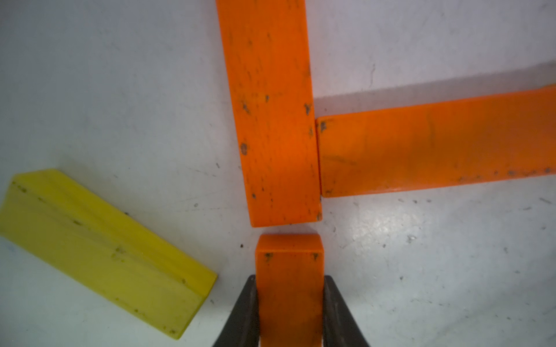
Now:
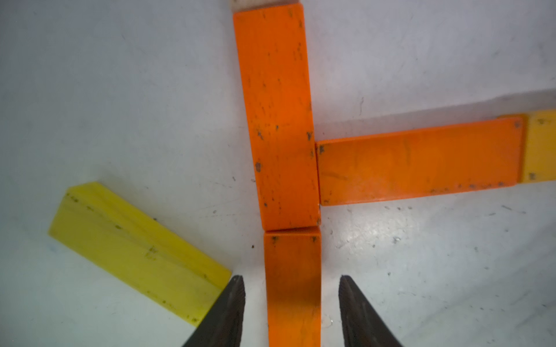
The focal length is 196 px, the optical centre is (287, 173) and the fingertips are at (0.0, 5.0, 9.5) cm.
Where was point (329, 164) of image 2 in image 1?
[333, 145]
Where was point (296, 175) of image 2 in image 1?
[292, 159]
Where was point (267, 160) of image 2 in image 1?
[255, 141]
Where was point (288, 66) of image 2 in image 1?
[281, 16]
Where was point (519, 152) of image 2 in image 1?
out of view
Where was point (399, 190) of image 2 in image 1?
[420, 178]
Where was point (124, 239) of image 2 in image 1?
[85, 237]
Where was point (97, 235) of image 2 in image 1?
[51, 232]
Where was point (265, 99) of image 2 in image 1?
[251, 62]
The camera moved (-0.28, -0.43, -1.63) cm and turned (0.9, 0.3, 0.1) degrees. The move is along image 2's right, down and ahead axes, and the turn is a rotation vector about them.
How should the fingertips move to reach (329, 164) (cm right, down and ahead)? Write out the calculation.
Same point in image 1: (333, 145)
Lens distortion: small, but non-square pixels can throw off triangulation
Depth: about 8.6 cm
Right of the camera = (x - centre x) * depth / focal length = (329 - 287) * 8.6 / 196 = 1.8 cm
Down from the camera = (y - centre y) * depth / focal length = (164 - 173) * 8.6 / 196 = -0.4 cm
From the fingertips = (right, down, depth) - fingertips = (1.8, -0.4, 8.6) - (0.0, 5.0, 9.5) = (1.8, -5.4, -0.9) cm
Between the fingers? no
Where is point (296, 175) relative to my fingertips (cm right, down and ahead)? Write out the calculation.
Same point in image 1: (292, 159)
Lens distortion: small, but non-square pixels can throw off triangulation
Depth: about 8.7 cm
Right of the camera = (x - centre x) * depth / focal length = (296 - 287) * 8.7 / 196 = 0.4 cm
Down from the camera = (y - centre y) * depth / focal length = (175 - 173) * 8.7 / 196 = 0.1 cm
From the fingertips = (right, down, depth) - fingertips = (0.4, 0.1, 8.7) - (0.0, 5.0, 9.5) = (0.4, -4.9, -0.8) cm
Between the fingers? no
